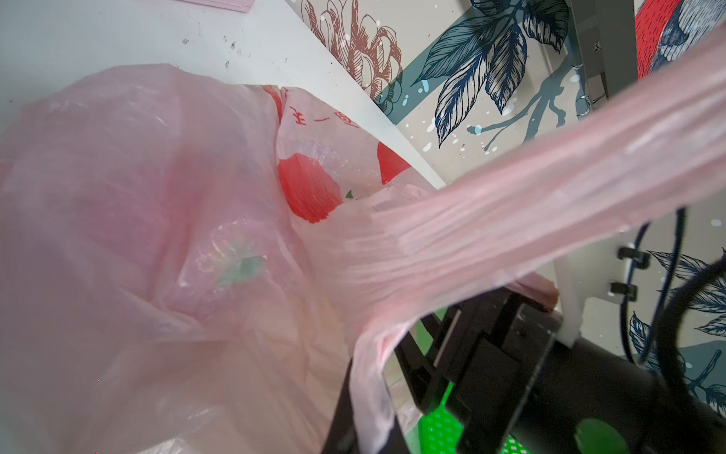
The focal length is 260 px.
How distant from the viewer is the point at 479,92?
1.977 feet

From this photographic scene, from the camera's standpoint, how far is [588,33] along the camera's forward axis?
1.198 ft

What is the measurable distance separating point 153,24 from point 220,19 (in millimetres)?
93

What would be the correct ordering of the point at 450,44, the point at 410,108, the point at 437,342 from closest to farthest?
the point at 437,342, the point at 450,44, the point at 410,108

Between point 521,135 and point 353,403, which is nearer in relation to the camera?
point 353,403

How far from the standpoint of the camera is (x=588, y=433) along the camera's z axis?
10.2 centimetres

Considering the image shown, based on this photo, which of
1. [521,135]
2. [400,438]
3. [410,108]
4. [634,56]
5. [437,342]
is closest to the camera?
[400,438]

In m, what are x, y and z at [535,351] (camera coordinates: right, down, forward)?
(0.071, 0.048, 0.108)

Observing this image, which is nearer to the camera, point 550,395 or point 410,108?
point 550,395

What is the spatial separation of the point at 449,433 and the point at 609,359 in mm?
215

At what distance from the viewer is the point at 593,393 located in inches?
4.17

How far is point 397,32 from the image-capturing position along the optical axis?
19.81 inches

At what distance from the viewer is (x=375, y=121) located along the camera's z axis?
21.82 inches

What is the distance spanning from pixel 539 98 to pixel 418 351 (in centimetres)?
71.2

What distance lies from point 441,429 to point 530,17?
661mm

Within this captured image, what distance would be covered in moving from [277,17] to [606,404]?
1.751 feet

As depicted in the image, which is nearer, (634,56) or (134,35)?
(134,35)

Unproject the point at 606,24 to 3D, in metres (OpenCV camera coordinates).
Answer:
(0.334, -0.260, 0.350)

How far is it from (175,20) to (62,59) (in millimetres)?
124

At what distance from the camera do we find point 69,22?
180mm

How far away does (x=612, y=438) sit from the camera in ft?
0.325

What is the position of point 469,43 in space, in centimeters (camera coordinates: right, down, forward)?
(21.7, -35.1, 52.2)

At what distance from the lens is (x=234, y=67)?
0.291 metres
